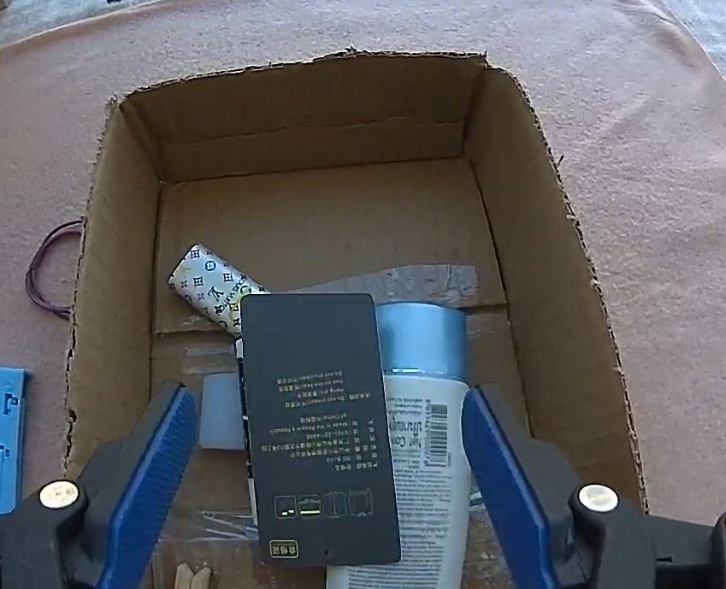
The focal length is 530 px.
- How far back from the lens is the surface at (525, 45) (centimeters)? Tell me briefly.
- The distance from the camera to the surface at (525, 45) is 29.4 cm.
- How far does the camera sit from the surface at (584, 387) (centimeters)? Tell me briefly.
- The range from the camera to the surface at (584, 387) is 16.8 cm.
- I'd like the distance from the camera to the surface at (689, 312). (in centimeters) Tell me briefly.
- The z-distance from the camera to the surface at (689, 312) is 22.9 cm.
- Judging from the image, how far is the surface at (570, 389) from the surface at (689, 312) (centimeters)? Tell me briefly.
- The estimated distance from the surface at (689, 312) to the surface at (570, 389) is 10.7 cm.
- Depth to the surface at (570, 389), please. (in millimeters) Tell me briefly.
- The estimated depth of the surface at (570, 389) from the camera is 177 mm.
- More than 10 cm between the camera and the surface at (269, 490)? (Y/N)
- Y
